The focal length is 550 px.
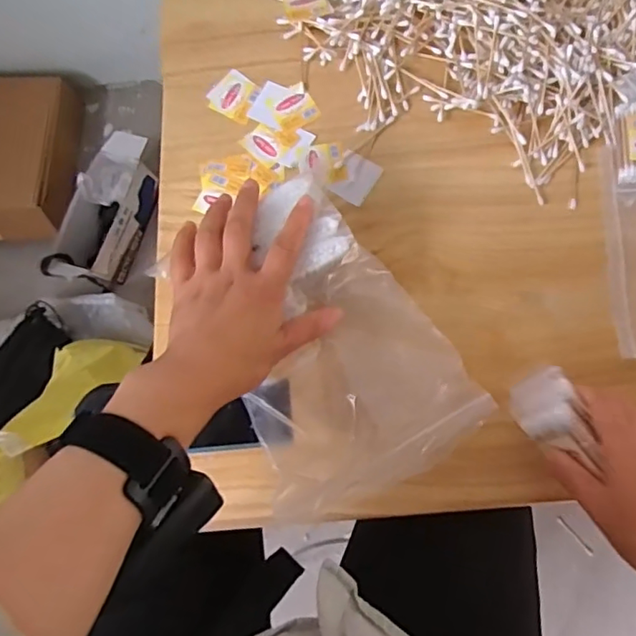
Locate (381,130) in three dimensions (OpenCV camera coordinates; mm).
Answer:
(59, -172, 489)

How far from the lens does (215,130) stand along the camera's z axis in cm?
51.5

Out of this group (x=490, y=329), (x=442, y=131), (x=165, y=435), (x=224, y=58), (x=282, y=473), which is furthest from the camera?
(x=224, y=58)

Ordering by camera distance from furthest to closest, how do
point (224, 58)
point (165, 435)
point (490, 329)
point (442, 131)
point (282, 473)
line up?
point (224, 58)
point (442, 131)
point (490, 329)
point (282, 473)
point (165, 435)

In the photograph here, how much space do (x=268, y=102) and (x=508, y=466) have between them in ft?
1.24

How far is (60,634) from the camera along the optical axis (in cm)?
26.8

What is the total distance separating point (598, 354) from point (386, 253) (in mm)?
190

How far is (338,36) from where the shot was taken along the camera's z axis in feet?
1.64

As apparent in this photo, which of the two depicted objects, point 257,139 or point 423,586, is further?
point 257,139

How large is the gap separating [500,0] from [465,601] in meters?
0.51

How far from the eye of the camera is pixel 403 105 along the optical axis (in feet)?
1.61

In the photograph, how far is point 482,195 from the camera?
0.47 m

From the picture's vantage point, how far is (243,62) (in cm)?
53.7

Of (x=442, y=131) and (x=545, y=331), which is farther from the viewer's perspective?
(x=442, y=131)

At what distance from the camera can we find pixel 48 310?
1.01m

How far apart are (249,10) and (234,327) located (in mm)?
368

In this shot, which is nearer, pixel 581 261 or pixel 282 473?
pixel 282 473

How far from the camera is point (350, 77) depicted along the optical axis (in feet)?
1.65

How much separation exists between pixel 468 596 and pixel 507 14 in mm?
493

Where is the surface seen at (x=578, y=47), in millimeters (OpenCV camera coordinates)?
(232, -241, 450)

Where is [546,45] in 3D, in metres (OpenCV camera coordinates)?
(0.200, -0.239, 0.446)

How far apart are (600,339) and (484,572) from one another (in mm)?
211

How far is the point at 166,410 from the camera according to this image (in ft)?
1.03
